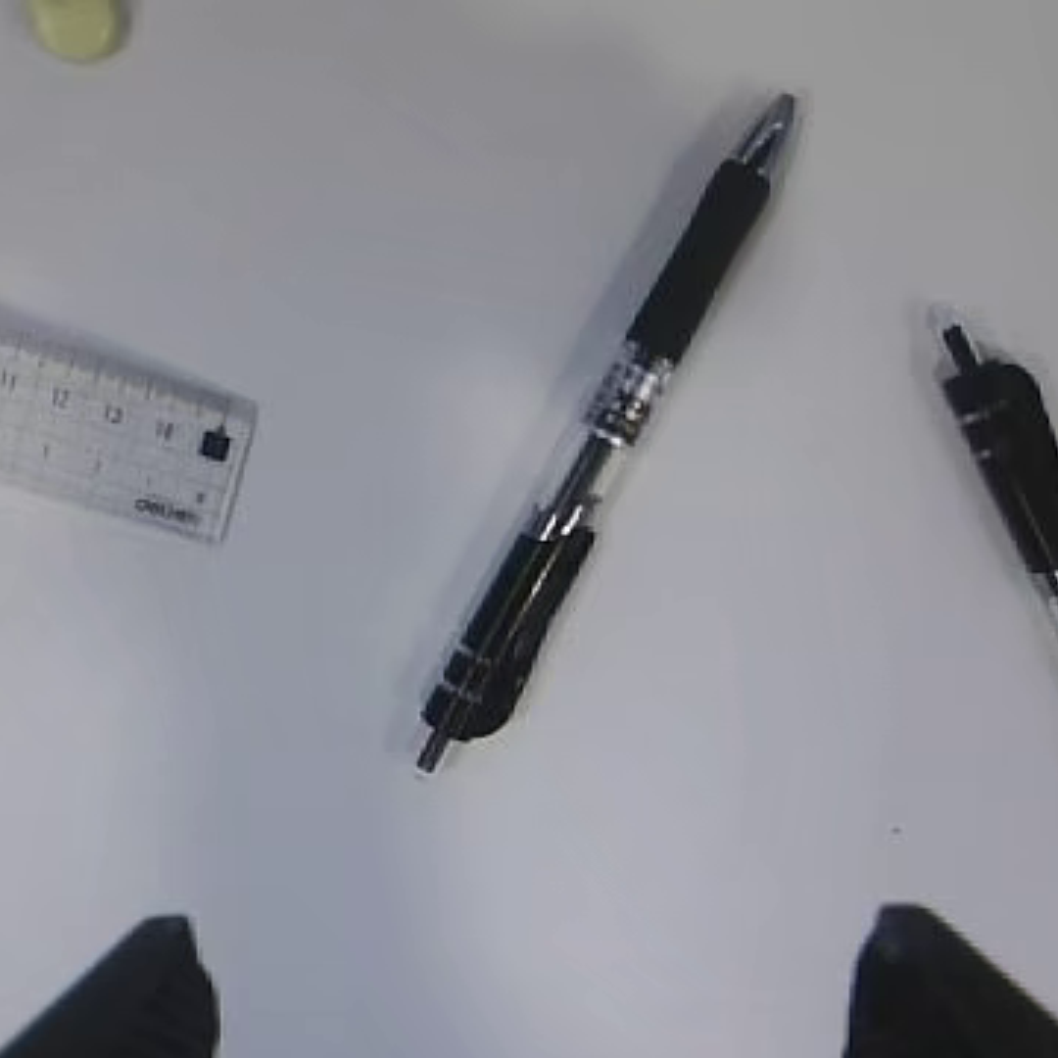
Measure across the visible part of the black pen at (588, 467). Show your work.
Actual size ≈ 13.7 cm
Edges: (451, 742), (771, 103)
Apparent size = √((771 − 451)² + (742 − 103)²) = 715 px
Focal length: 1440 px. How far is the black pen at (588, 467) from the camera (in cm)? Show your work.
Depth = focal length × actual size ÷ apparent size = 1440 × 13.7 ÷ 715 = 27.6 cm
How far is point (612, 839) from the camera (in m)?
0.30
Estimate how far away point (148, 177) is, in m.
0.28
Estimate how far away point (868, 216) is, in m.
0.28
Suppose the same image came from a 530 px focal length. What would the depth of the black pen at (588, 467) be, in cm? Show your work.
Depth = focal length × actual size ÷ apparent size = 530 × 13.7 ÷ 715 = 10.2 cm
